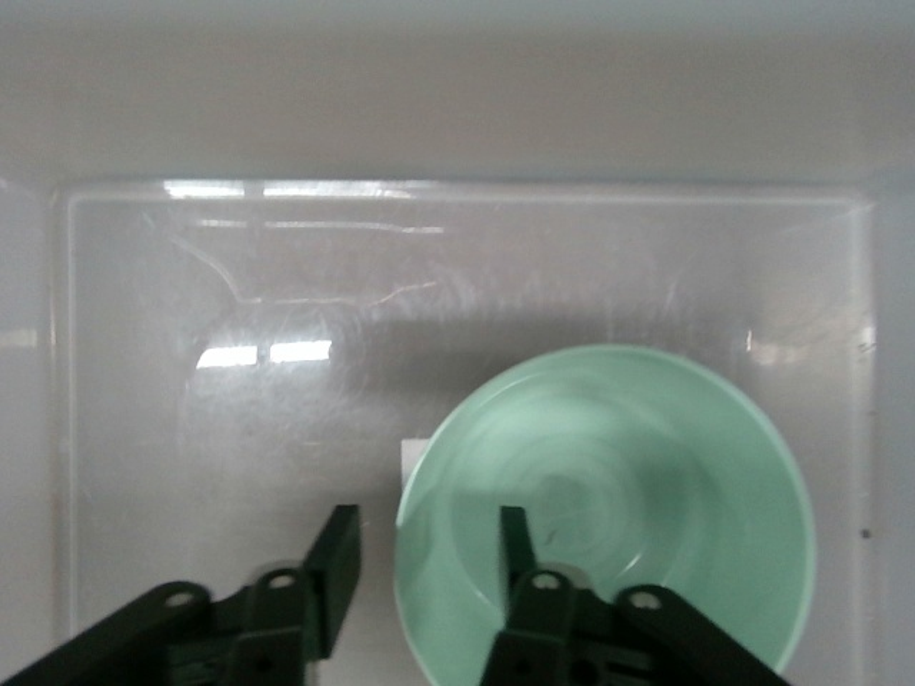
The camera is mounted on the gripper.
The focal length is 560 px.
1. How do I get my jaws over to the mint-green bowl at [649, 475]? Need all three directions. (Unit: inches) No need to be exact. Number only. Use signs: + is right and down and forward.
[+3, +0, +2]
